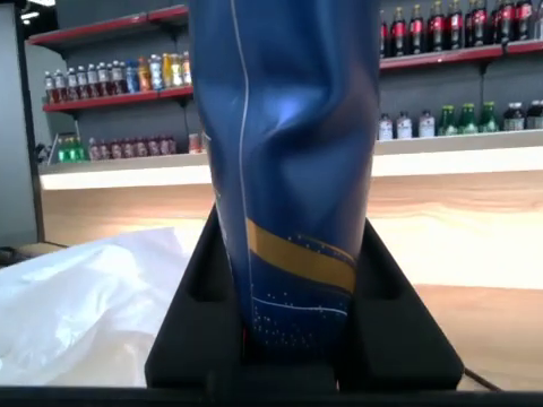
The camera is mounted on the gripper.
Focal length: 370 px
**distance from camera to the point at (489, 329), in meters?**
~0.365 m

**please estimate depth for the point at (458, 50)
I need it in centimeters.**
~152.6 cm

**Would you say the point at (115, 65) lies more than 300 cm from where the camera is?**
no

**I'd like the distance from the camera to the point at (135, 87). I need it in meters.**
~1.741 m

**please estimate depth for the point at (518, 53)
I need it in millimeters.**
~1537 mm

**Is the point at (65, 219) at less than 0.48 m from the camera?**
no

